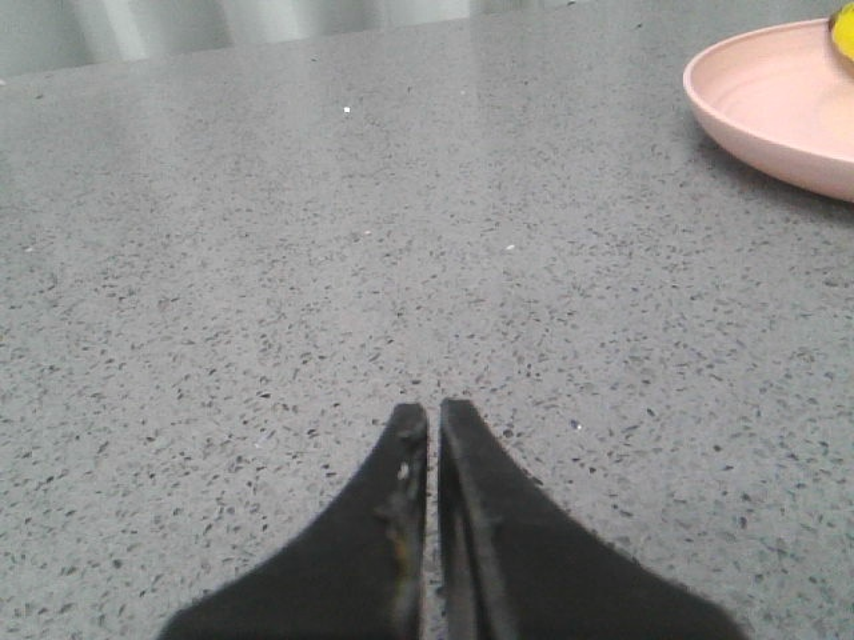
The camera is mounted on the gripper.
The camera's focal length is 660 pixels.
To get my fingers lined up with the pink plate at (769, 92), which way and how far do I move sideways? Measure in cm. Right 17.7 centimeters.
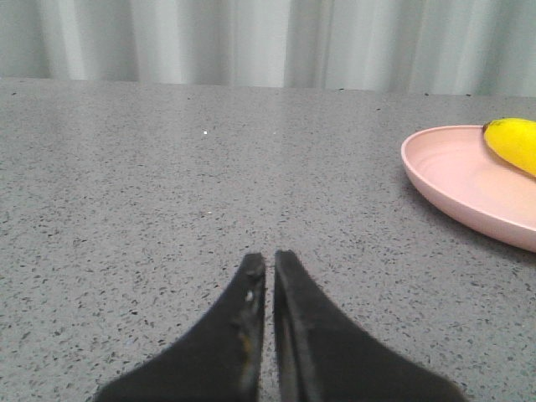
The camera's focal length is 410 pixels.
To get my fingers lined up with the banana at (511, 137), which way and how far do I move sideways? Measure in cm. Right 21.1 centimeters.
